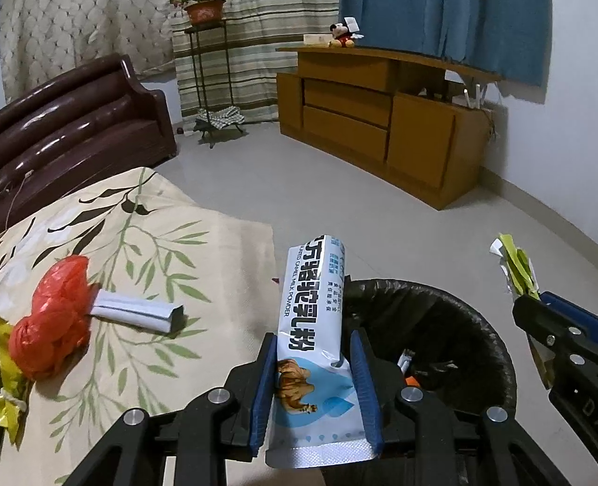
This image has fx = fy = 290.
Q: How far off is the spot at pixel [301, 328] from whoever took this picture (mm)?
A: about 110 millimetres
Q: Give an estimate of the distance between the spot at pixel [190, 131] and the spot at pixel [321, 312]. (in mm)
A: about 2566 millimetres
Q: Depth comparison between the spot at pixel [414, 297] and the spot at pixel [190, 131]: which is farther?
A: the spot at pixel [190, 131]
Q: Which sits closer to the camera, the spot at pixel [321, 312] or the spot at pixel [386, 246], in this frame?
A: the spot at pixel [321, 312]
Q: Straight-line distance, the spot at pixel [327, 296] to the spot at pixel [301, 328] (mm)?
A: about 17 millimetres
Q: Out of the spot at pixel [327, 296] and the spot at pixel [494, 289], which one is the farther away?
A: the spot at pixel [494, 289]
